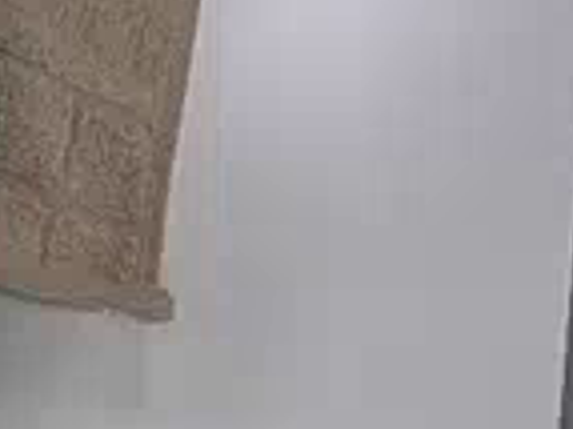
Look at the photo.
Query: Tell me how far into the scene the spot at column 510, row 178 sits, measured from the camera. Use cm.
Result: Approx. 38.6 cm.
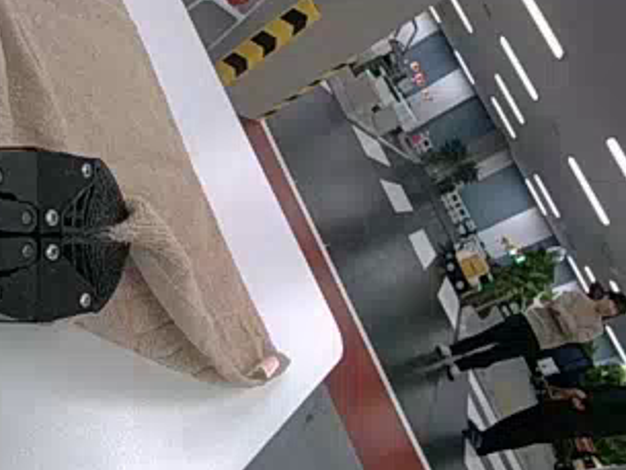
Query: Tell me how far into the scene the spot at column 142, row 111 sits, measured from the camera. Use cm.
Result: Approx. 39.6 cm.
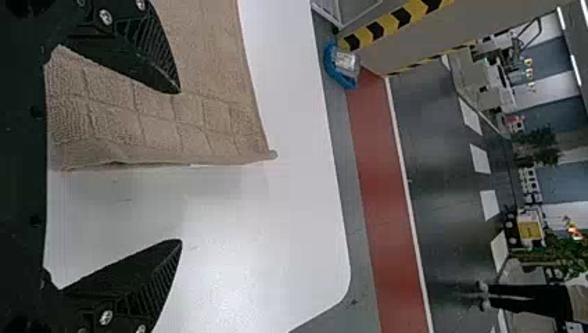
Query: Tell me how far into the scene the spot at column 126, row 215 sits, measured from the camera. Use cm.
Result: Approx. 20.8 cm.
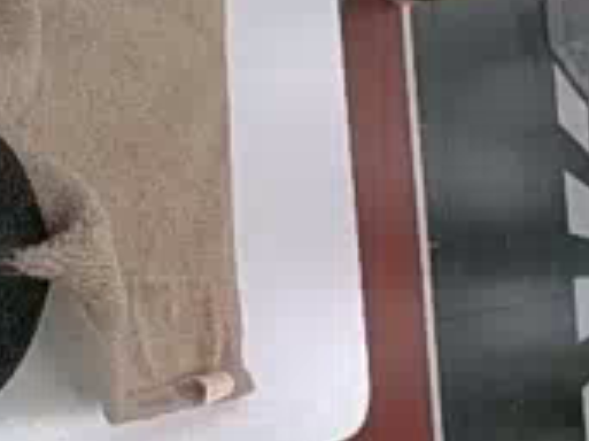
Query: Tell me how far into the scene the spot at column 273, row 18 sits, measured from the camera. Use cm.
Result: Approx. 53.4 cm.
